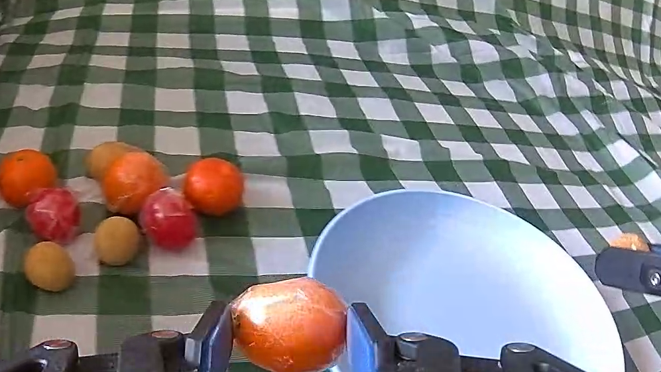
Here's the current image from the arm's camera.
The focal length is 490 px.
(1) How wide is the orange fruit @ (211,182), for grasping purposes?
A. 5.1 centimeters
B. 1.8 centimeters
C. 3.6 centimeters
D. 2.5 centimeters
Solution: C
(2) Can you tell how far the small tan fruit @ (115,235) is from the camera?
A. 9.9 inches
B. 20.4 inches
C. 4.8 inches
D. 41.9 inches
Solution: A
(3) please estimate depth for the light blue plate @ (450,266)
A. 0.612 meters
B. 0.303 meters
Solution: B
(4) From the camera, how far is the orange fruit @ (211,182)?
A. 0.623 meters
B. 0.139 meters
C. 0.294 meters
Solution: C
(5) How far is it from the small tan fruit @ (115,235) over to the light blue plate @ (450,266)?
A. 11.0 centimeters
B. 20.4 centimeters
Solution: B
